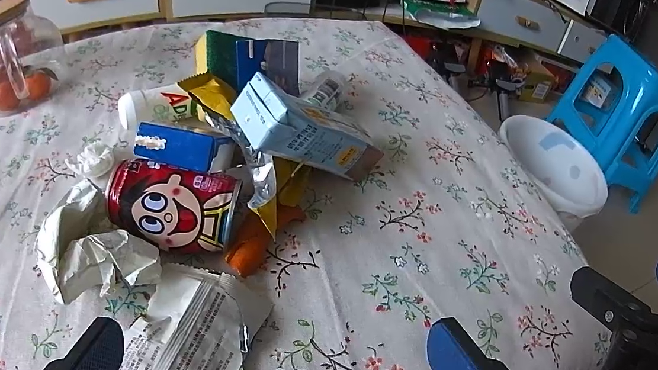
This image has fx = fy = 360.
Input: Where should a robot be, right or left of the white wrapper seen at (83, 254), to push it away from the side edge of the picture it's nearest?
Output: Left
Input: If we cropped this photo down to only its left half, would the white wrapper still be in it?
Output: Yes
